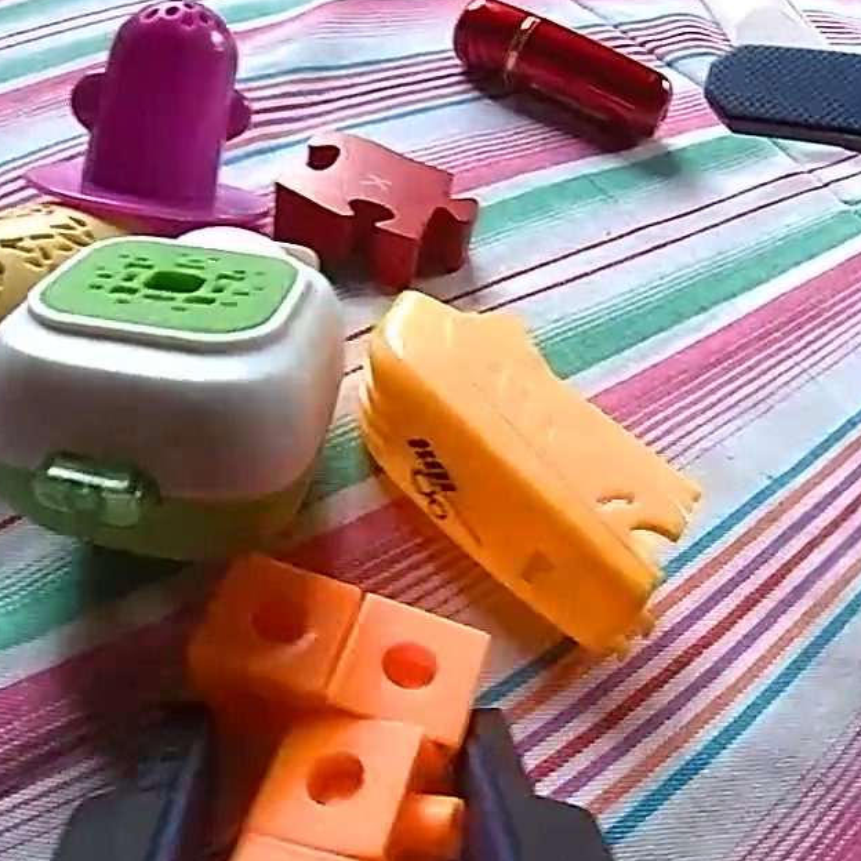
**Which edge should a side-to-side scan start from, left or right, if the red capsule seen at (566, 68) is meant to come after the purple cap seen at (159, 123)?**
left

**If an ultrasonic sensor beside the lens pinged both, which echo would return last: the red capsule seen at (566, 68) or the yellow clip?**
the red capsule

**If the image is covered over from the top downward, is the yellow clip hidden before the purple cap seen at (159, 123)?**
no

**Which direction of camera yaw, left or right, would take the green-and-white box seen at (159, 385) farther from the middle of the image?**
right

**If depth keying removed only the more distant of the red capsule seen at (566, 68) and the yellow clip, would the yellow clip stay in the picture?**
yes

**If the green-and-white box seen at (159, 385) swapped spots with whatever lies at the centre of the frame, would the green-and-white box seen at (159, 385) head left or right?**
right

